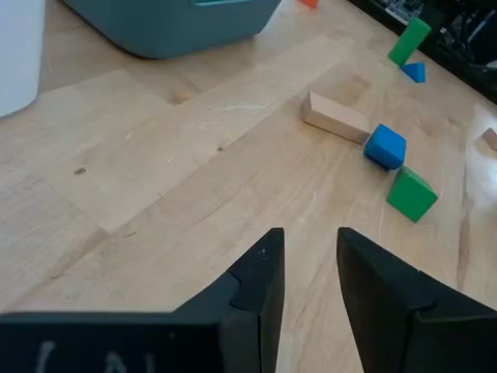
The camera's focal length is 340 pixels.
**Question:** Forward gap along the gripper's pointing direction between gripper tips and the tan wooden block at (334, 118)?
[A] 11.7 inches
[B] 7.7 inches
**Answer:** [B] 7.7 inches

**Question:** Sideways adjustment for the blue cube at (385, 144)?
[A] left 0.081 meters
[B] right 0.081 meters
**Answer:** [B] right 0.081 meters

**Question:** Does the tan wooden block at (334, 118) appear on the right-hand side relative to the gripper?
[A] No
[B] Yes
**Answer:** [B] Yes

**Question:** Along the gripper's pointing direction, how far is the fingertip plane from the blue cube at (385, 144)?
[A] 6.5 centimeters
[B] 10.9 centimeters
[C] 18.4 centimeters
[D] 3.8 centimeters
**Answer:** [C] 18.4 centimeters

